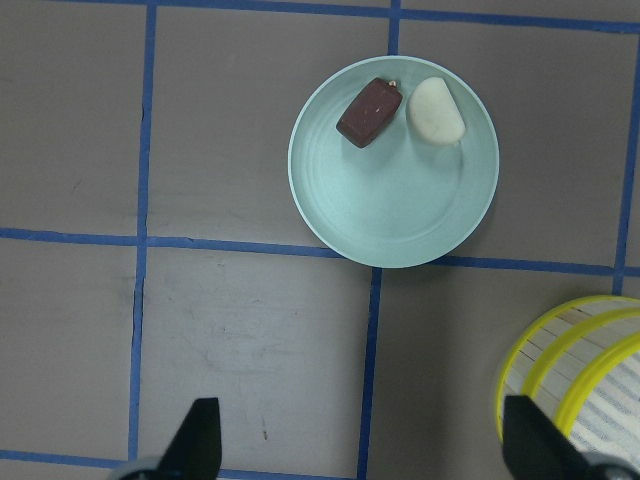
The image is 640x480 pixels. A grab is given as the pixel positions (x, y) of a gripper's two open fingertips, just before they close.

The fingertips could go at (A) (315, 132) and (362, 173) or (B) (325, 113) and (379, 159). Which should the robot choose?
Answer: B

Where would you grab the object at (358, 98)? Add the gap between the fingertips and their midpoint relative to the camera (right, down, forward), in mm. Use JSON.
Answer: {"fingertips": [[345, 97], [392, 135]], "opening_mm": 59, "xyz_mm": [43, -119, 448]}

